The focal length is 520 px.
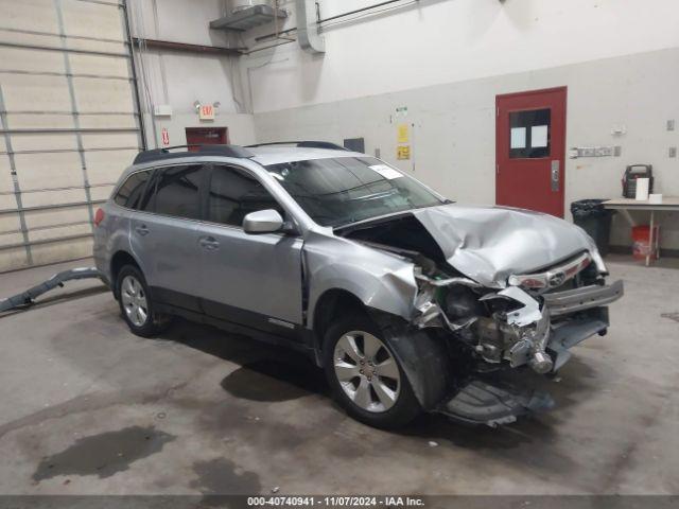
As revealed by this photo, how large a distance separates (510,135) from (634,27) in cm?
206

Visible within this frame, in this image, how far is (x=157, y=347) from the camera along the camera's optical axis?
453 centimetres

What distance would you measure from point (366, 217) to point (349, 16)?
7.39 metres

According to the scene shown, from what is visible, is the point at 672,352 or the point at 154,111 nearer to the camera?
the point at 672,352

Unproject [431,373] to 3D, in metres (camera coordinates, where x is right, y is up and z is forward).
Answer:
(0.47, -0.62, 2.67)

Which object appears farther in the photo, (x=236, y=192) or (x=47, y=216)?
(x=47, y=216)

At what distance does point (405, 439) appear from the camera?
286 centimetres

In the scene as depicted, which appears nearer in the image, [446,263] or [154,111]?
[446,263]

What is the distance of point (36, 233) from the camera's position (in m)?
8.99

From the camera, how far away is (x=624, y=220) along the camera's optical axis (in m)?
7.10

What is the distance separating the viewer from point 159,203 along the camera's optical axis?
4332mm

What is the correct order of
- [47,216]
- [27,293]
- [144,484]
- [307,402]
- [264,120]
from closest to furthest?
[144,484] → [307,402] → [27,293] → [47,216] → [264,120]

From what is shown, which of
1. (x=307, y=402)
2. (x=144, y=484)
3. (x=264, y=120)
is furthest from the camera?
(x=264, y=120)

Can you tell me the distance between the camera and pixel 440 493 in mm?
2416

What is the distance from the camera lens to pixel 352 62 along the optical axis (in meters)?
9.77

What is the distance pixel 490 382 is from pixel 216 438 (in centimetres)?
159

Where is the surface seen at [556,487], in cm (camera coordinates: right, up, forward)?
(102, -109, 242)

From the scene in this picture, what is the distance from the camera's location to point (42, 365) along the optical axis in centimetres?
429

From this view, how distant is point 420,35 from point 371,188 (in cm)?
596

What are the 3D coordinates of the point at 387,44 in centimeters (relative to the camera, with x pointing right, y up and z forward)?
(85, 373, 915)

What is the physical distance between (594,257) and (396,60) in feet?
22.5

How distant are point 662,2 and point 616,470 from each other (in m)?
6.21

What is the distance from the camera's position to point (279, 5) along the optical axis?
35.3 ft
